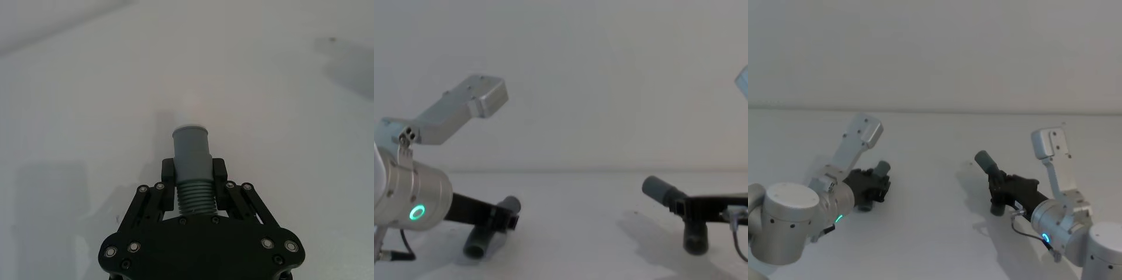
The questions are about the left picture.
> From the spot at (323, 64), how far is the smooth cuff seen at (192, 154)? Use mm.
184 mm
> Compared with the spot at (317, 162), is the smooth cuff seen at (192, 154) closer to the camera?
yes
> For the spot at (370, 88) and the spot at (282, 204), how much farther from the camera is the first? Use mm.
46 mm
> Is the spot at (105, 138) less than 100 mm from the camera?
no
